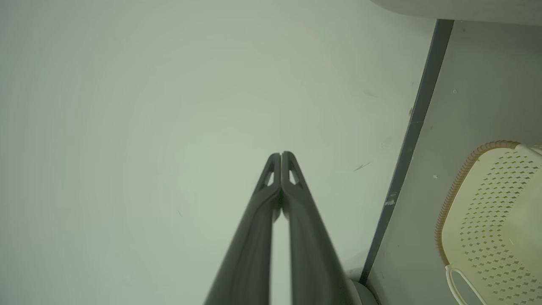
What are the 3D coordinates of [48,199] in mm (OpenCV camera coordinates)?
(-700, 155, 629)

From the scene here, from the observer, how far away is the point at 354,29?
1.449ft

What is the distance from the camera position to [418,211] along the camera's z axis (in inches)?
25.66

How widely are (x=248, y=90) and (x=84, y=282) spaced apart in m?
1.185

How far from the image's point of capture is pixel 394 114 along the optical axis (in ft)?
1.862

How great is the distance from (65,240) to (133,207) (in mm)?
353

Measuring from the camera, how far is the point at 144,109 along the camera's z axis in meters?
0.503

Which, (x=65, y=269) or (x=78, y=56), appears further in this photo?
(x=65, y=269)

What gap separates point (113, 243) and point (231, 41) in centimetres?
85.5

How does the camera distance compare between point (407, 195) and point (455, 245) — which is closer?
point (455, 245)

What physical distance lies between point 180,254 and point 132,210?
0.972ft

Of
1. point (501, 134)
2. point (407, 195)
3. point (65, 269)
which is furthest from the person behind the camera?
point (65, 269)

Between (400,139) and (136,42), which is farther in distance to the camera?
(400,139)

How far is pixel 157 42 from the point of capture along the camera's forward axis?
42.5 centimetres

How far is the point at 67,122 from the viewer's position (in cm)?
49.8

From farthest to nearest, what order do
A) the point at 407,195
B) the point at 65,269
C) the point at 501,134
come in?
the point at 65,269
the point at 407,195
the point at 501,134

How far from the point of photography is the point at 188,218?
738mm

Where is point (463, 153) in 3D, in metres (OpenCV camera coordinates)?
(0.447, 0.006, 0.467)

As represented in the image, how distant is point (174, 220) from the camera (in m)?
0.738

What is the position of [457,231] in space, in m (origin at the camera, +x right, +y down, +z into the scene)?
(0.364, 0.156, 0.391)

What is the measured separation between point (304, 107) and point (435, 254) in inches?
22.65

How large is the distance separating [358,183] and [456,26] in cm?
48.3

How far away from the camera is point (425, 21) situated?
17.34 inches
